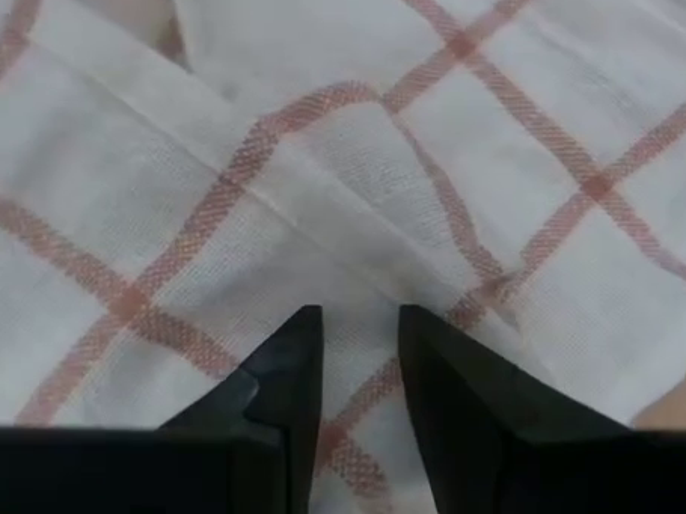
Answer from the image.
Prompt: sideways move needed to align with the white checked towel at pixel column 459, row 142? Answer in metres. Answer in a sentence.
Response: I'd say 0.026 meters to the right.

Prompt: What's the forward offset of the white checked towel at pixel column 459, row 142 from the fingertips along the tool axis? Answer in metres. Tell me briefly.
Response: 0.033 meters from the fingertips.

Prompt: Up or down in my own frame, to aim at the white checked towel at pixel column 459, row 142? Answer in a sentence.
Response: Go up.

